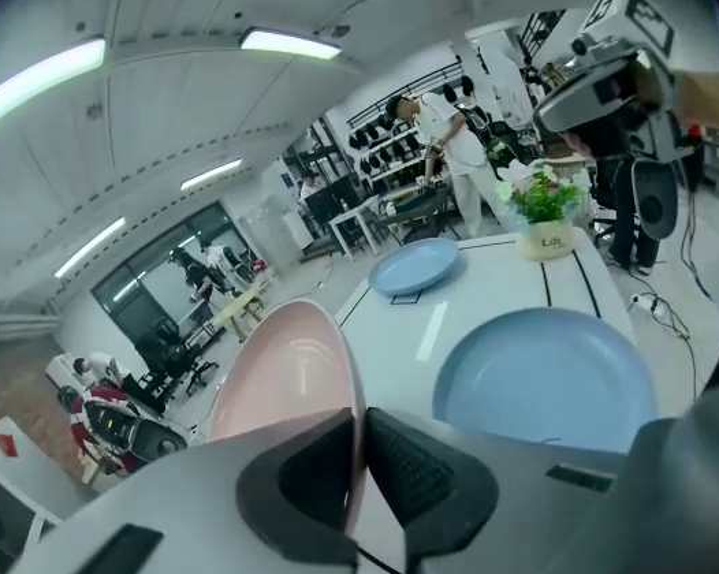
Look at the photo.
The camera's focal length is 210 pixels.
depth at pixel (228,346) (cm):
309.1
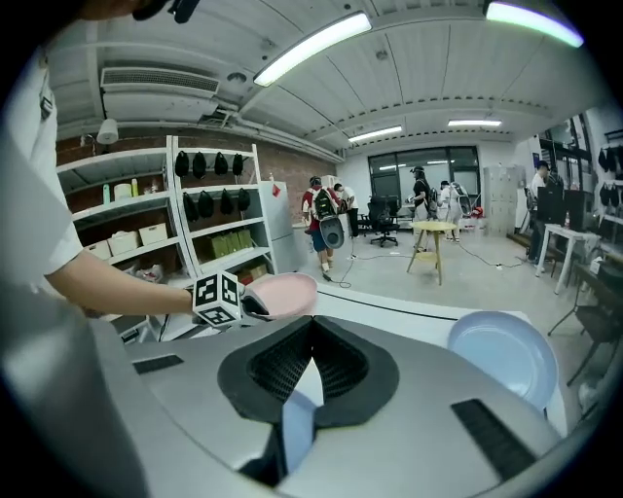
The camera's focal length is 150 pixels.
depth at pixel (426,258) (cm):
167.7
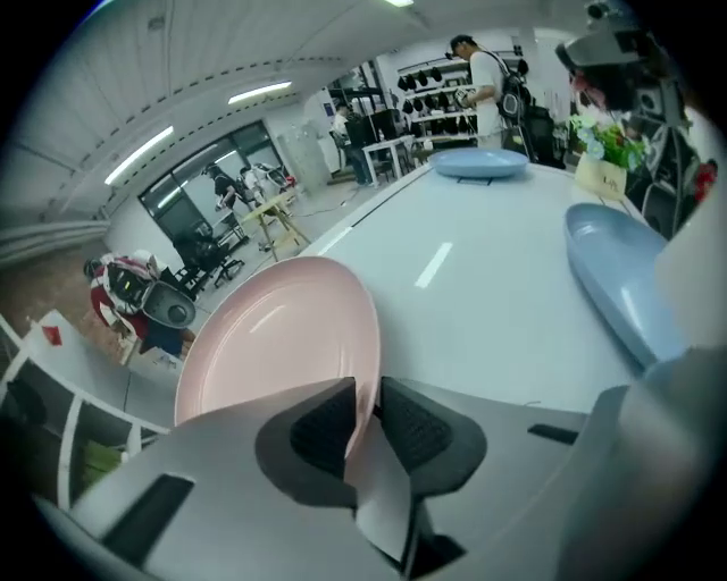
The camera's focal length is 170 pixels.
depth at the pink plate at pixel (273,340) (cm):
17.2
